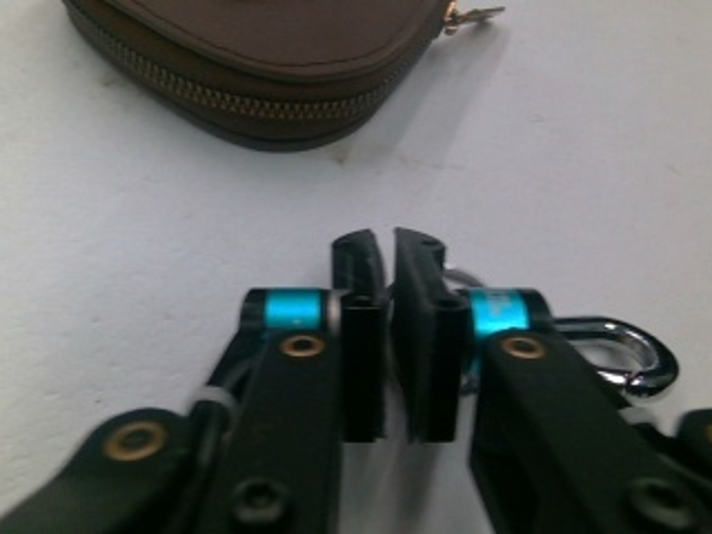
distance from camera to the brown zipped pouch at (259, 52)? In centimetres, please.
approx. 11.2 centimetres
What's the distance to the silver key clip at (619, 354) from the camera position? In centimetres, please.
approx. 10.1 centimetres
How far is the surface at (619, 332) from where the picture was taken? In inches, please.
approx. 3.9 inches
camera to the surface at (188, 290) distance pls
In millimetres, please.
approx. 110 millimetres
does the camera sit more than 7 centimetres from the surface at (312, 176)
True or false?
true
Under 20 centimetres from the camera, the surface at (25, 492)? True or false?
true
